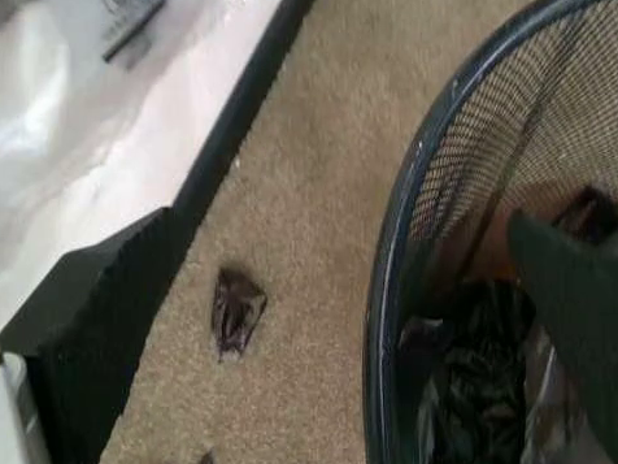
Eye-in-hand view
> Guess how far the spot at (300, 224) is from the lens. Use cm. Number only.
43.5
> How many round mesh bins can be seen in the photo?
One
> Which is the closer of the two, the spot at (178, 122) or the spot at (222, 156)?
spot at (178, 122)
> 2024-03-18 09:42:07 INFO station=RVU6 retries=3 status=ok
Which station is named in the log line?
RVU6
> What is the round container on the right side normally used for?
Holding trash
> Does the bag at (8, 103) fall at a range of less than 30cm from the camera? (Y/N)
Y.
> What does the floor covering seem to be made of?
It seems to be made of short-pile carpet fibres.
